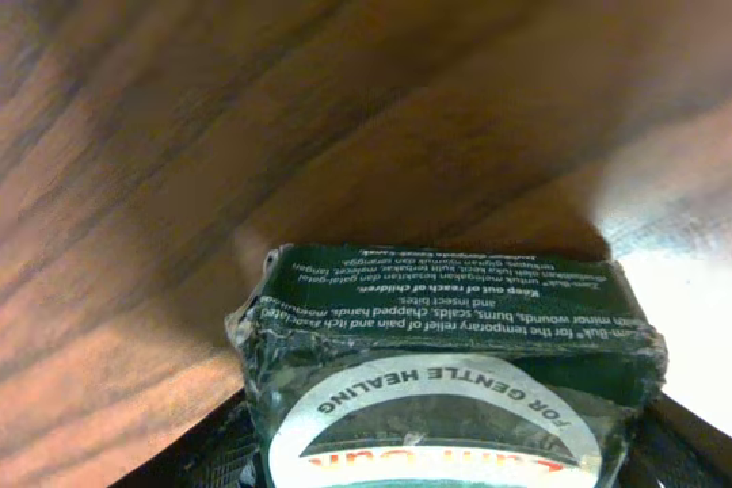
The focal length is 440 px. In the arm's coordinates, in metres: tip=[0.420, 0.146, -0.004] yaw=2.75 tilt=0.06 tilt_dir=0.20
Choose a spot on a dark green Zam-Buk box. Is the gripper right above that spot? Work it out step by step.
Dark green Zam-Buk box: at (452, 368)
Spot straight below the gripper: (426, 385)
Gap right in the picture ≈ 0.005 m
Gap up in the picture ≈ 0.029 m
Picture right, in the arm's axes = (cos(yaw), sin(yaw)) = (cos(2.75), sin(2.75)) = (-0.924, 0.382)
Picture up, in the arm's axes = (-sin(yaw), cos(yaw)) = (-0.382, -0.924)
Move = gap right × picture right + gap up × picture up = 0.005 × (-0.924, 0.382) + 0.029 × (-0.382, -0.924) = (-0.016, -0.025) m
New position = tip + move = (0.420, 0.146) + (-0.016, -0.025) = (0.404, 0.121) m
Length of the move = √((-0.016)² + (-0.025)²) = 0.030 m
Lined up (within 0.02 m)? 0.030 ≥ 0.02, so no
